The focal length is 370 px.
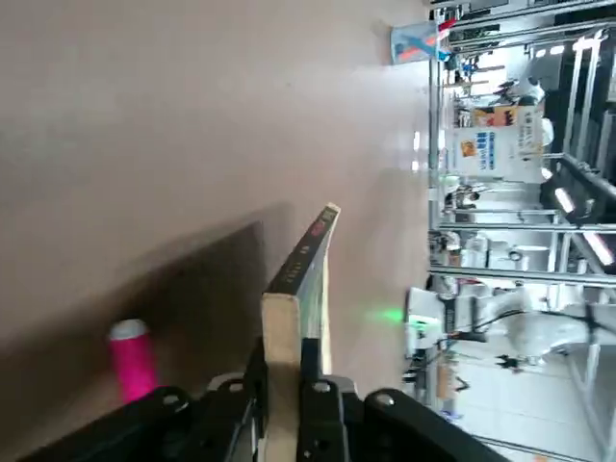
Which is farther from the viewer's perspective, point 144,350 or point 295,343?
point 144,350

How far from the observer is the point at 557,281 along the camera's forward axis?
1.627 m

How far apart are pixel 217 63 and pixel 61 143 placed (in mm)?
135

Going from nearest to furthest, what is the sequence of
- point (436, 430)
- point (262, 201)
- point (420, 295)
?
point (436, 430)
point (262, 201)
point (420, 295)

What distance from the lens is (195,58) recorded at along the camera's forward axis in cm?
23.9

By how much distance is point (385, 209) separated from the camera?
0.822 meters

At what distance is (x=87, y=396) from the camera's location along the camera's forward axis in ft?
0.575

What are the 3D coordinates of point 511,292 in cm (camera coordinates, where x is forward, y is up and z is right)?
(113.5, -17.1, 61.7)

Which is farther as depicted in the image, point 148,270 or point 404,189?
point 404,189

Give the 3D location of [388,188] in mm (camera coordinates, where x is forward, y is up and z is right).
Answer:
(849, 109, 178)

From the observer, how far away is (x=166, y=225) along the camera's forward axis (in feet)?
0.719

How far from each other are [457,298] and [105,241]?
1136mm

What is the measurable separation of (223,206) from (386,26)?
0.698 m

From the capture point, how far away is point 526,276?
1.676 m

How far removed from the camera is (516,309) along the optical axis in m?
1.073

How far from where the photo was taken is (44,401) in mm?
157

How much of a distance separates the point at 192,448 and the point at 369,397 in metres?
0.052
